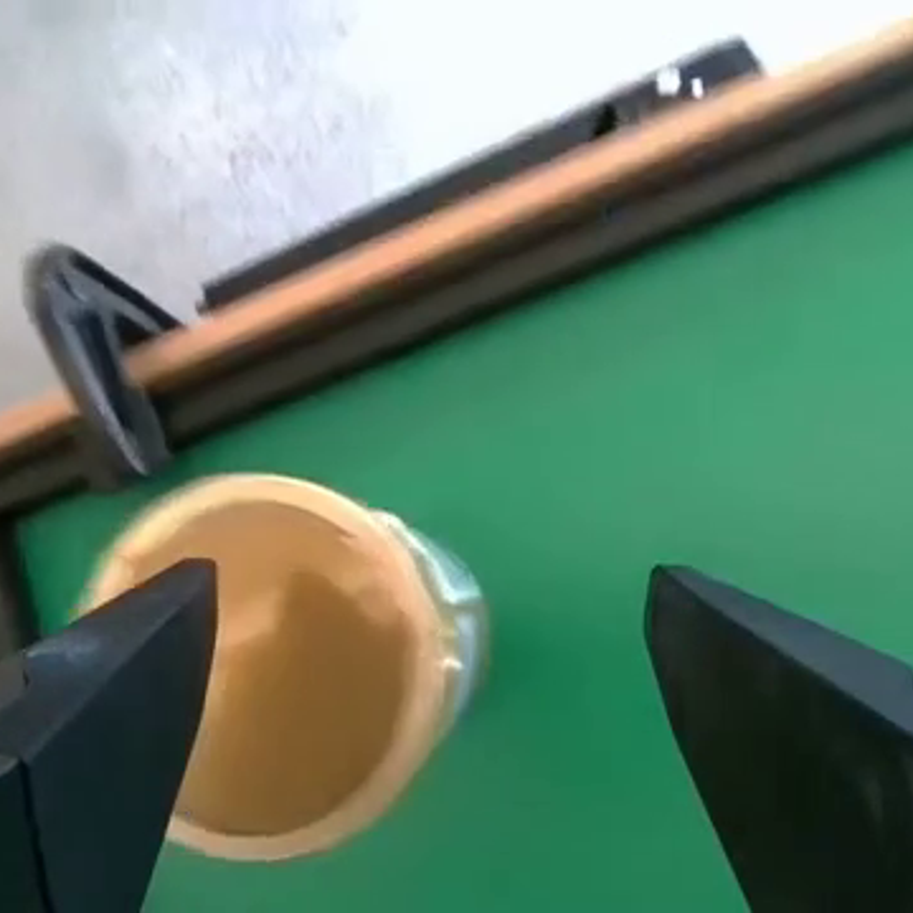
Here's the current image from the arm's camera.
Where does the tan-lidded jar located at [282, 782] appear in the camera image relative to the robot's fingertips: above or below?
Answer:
below
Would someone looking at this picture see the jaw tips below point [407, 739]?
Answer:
no
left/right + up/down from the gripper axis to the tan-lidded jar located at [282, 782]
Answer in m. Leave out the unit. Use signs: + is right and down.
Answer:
-0.021, 0.034
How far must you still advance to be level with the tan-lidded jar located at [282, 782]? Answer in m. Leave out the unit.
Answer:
0.006
